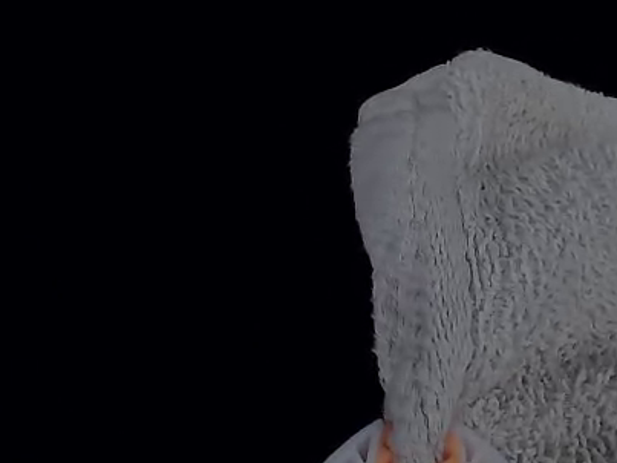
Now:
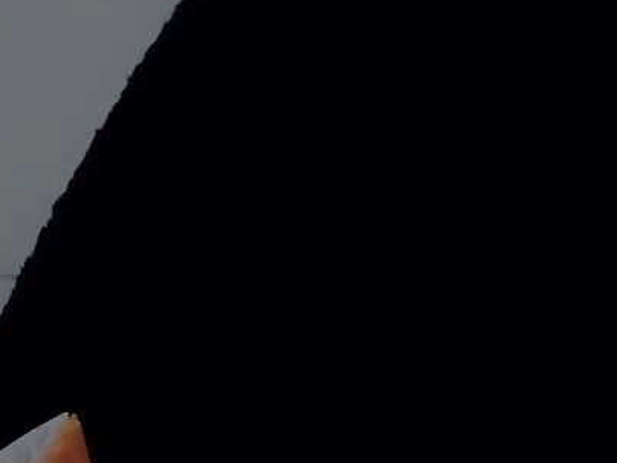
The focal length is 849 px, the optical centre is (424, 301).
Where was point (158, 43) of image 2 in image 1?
out of view
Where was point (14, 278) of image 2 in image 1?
out of view
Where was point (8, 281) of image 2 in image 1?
out of view
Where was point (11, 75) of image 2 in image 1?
out of view
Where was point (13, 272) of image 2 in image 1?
out of view
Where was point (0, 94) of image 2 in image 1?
out of view
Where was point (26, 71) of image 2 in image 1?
out of view
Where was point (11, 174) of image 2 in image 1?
out of view
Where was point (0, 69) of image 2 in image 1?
out of view
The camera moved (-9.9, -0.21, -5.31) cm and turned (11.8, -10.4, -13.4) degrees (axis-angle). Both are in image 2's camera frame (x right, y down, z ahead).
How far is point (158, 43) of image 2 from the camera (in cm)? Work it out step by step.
Match in image 1: out of view, so can't triangulate
Depth by eye ≈ 36.3 cm
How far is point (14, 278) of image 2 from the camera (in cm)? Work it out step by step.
Match in image 1: out of view, so can't triangulate
Depth by eye ≈ 29.6 cm
